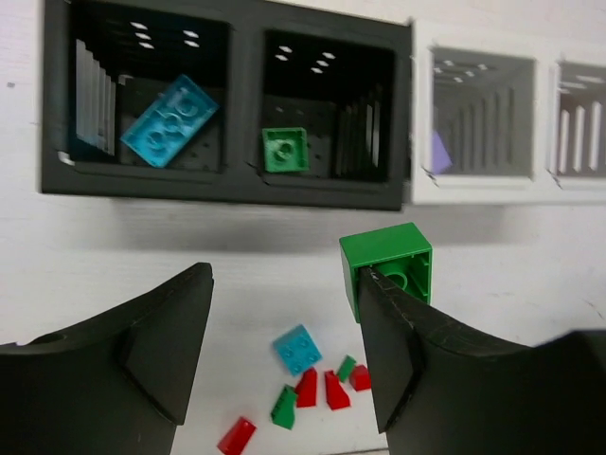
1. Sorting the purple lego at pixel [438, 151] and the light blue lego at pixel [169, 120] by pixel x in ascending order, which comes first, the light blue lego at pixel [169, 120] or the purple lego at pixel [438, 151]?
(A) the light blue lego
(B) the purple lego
(A) the light blue lego
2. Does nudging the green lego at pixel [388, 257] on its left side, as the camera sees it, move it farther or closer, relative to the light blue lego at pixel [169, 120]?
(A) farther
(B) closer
(A) farther
